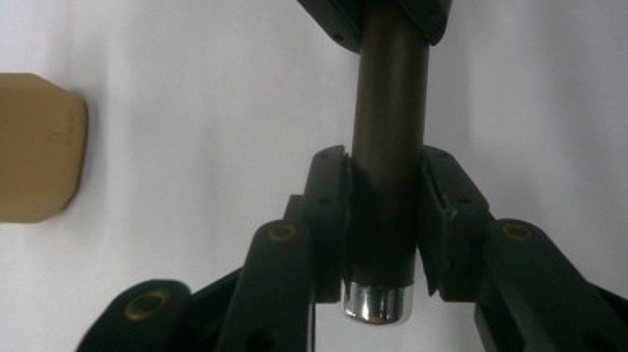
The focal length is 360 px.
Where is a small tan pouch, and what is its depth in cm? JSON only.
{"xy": [40, 111], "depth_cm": 18.1}
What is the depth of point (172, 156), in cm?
17.7
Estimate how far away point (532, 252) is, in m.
0.061
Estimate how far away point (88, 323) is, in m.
0.185
